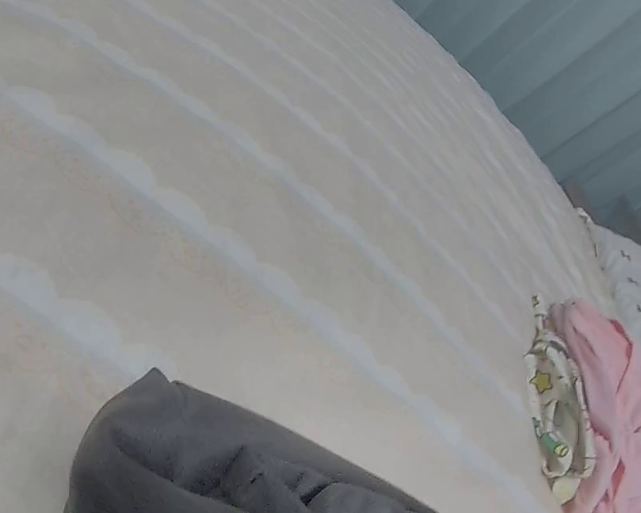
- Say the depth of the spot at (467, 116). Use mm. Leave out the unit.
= 754
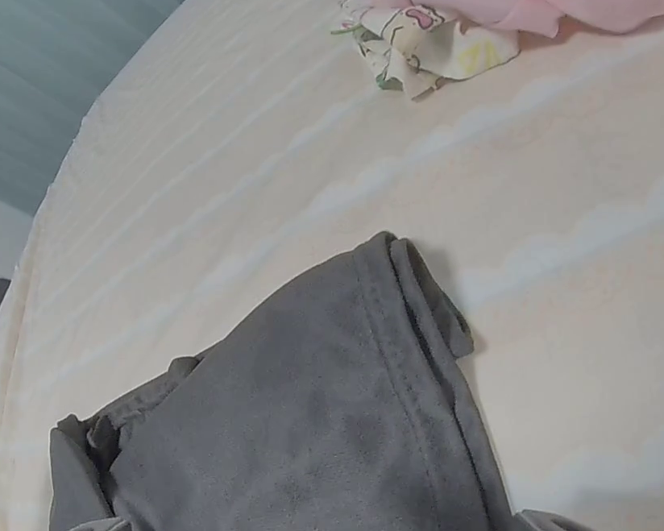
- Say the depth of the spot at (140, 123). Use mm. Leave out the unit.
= 639
